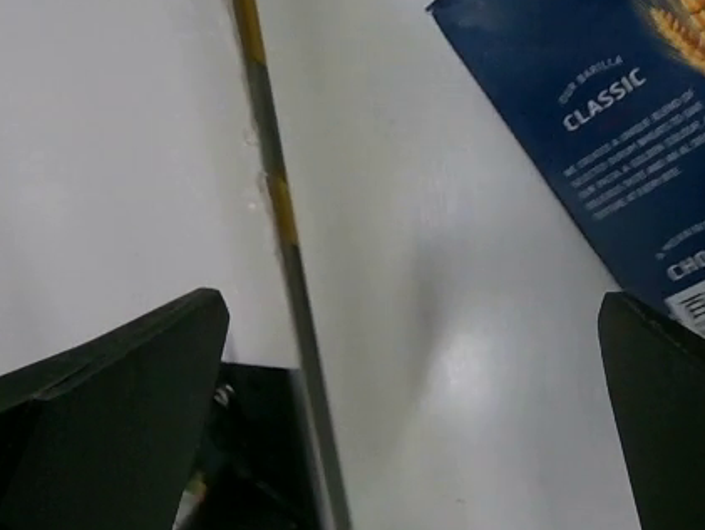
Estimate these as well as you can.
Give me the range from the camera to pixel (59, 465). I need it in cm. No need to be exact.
9 cm.
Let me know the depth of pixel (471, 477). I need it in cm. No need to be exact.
36 cm.
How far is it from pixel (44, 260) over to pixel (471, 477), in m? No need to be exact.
0.29 m.
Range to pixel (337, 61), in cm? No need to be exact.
30 cm.
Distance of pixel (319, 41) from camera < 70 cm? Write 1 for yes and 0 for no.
1
